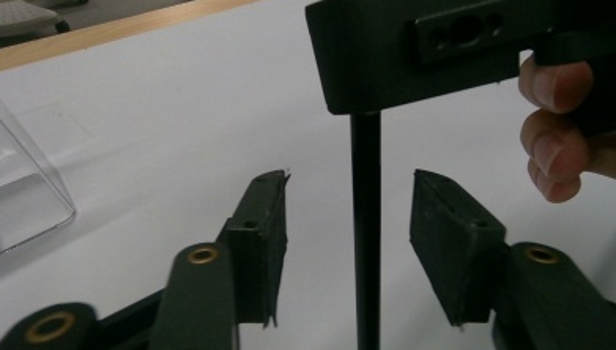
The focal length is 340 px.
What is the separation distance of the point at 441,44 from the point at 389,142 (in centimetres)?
21.6

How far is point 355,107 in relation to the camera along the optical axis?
0.072 m

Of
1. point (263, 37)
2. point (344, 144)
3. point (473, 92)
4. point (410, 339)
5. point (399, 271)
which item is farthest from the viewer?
point (263, 37)

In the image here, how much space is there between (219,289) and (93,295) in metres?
0.171

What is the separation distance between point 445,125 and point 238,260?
264 millimetres

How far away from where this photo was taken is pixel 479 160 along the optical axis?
26.7 centimetres

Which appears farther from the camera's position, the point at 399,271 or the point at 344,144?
the point at 344,144

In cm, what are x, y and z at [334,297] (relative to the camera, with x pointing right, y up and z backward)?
(1.5, -6.9, -19.2)

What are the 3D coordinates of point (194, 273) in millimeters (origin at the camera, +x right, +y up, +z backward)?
(-21, -19, -65)

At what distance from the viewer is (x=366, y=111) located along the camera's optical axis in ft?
0.235

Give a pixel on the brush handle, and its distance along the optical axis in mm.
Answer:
[366,249], 78 mm

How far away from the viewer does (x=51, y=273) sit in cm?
19.7

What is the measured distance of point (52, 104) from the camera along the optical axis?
29.6cm

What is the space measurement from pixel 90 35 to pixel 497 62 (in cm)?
48.5

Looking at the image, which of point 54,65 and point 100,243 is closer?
point 100,243

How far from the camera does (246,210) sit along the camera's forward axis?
83 millimetres

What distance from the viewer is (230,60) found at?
352 millimetres

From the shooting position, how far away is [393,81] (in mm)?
69
